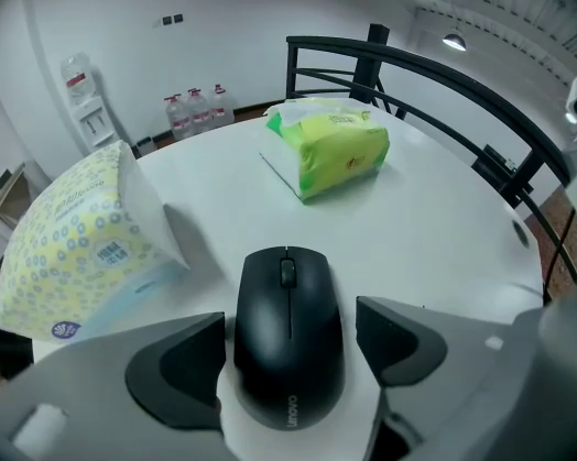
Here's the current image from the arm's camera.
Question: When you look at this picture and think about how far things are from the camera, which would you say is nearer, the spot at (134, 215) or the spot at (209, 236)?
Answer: The spot at (134, 215)

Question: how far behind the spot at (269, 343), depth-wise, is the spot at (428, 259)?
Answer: About 4.6 cm

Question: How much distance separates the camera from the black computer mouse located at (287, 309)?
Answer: About 9.4 cm

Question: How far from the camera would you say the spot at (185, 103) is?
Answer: About 140.0 cm

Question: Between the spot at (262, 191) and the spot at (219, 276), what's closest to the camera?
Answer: The spot at (219, 276)

